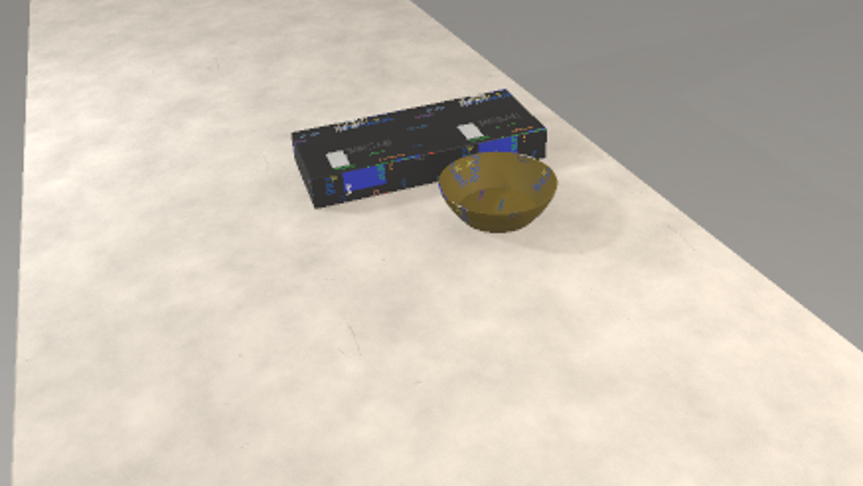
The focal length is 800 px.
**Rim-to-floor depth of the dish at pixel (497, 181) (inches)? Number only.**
1

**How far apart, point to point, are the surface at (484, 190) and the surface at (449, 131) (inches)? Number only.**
3

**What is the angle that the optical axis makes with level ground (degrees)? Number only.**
37

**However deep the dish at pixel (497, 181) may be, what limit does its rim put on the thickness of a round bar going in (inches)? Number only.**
4

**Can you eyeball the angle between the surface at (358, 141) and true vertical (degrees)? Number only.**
90

